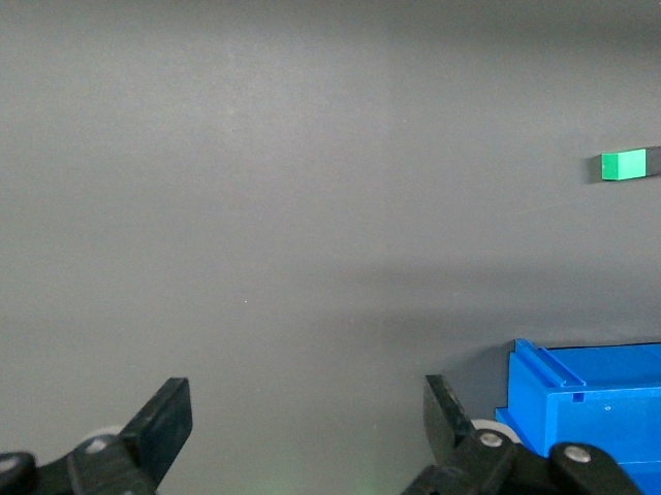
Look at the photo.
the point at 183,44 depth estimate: 51.9 centimeters.
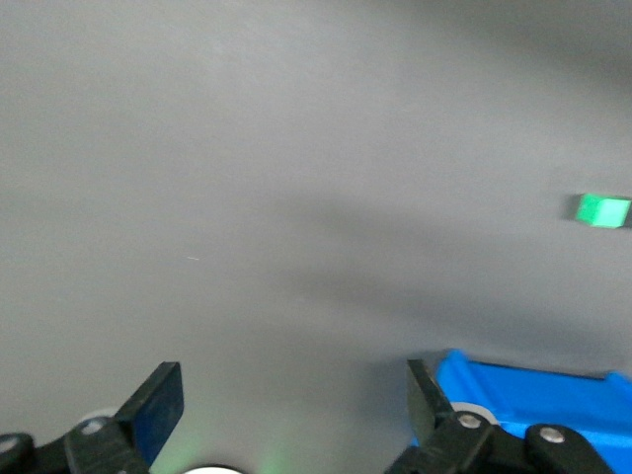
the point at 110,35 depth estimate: 43.3 centimeters.
